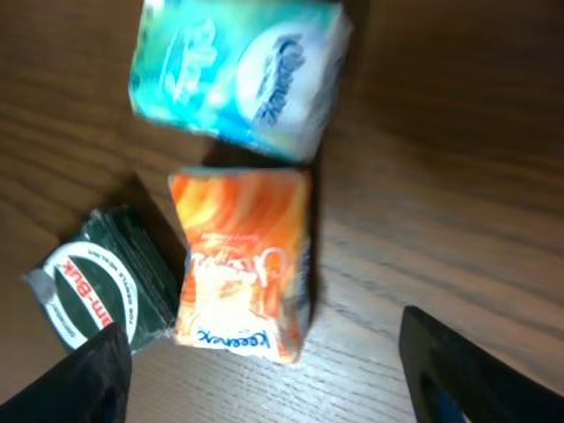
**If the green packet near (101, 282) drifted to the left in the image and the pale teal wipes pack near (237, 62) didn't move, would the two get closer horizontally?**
no

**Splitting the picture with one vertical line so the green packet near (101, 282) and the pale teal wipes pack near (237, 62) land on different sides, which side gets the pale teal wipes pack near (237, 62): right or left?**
right

